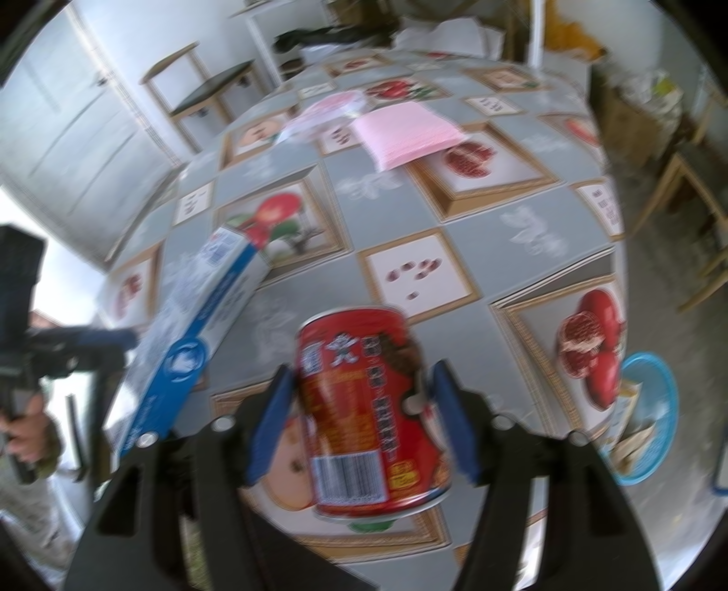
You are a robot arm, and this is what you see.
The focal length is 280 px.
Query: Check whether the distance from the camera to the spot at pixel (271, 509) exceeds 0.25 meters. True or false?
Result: false
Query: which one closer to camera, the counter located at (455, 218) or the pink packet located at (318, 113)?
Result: counter
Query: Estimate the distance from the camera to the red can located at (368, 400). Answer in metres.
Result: 0.100
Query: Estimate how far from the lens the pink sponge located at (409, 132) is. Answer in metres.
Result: 0.218
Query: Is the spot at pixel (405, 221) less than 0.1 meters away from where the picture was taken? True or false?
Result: false
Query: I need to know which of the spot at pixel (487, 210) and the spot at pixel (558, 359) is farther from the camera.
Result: spot at pixel (487, 210)
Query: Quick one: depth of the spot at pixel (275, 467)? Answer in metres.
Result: 0.151
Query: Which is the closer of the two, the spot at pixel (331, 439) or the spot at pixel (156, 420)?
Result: spot at pixel (331, 439)
